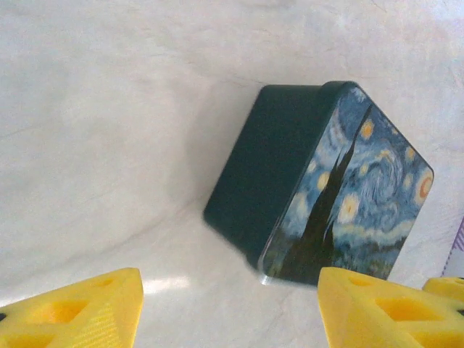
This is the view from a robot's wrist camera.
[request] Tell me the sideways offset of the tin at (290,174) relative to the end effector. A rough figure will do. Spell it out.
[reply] Right by four centimetres.
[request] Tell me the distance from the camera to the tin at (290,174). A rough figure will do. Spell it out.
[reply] Seventeen centimetres.
